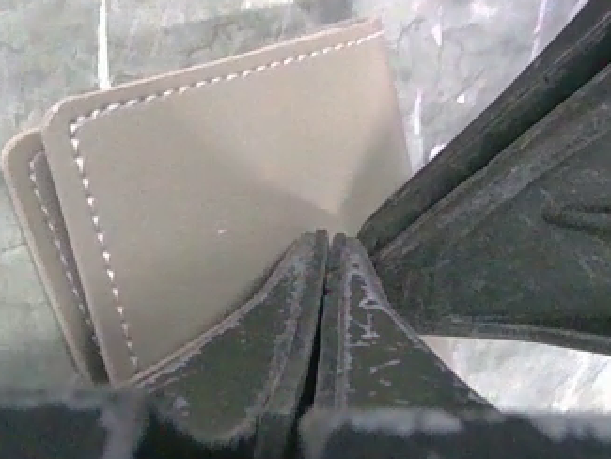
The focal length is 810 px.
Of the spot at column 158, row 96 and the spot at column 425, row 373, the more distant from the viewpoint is the spot at column 158, row 96.
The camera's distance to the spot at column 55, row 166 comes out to 12.3 centimetres.
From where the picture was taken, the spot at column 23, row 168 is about 12.9 centimetres away.
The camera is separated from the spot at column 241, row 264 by 14.5 centimetres.
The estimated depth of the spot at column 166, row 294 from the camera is 13.6 centimetres.
